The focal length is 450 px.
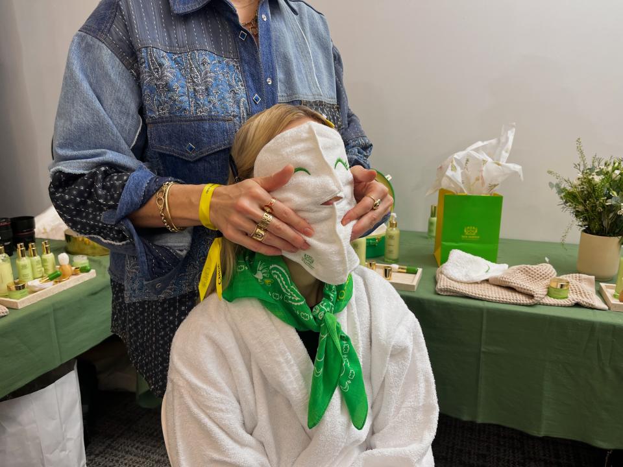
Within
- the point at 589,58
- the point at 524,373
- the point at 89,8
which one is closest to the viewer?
the point at 524,373

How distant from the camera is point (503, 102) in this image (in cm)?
194

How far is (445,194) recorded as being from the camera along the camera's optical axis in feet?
5.35

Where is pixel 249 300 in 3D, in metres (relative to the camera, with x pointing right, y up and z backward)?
(-0.13, -0.14, -0.91)

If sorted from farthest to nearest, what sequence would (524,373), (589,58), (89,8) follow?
1. (89,8)
2. (589,58)
3. (524,373)

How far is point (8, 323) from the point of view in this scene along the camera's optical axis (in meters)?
1.37

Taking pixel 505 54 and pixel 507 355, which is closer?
pixel 507 355

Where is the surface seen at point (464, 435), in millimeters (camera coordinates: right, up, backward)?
(694, -914, -2021)

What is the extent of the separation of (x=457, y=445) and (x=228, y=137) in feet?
5.68

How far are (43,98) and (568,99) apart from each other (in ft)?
8.96

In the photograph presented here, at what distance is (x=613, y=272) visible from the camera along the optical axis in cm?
157

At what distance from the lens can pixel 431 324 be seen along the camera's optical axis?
1473mm

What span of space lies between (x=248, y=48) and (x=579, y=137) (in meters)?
1.57

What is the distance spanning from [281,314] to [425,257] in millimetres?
1083

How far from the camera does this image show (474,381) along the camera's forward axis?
57.4 inches

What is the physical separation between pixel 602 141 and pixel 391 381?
155cm

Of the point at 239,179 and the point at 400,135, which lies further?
the point at 400,135

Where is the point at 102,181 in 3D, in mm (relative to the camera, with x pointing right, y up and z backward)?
(-383, 95, -819)

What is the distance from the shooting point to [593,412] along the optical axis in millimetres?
1347

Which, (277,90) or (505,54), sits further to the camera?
(505,54)

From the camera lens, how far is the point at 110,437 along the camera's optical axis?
81.0 inches

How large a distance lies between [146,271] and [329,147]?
434 mm

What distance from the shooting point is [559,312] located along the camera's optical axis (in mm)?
1323
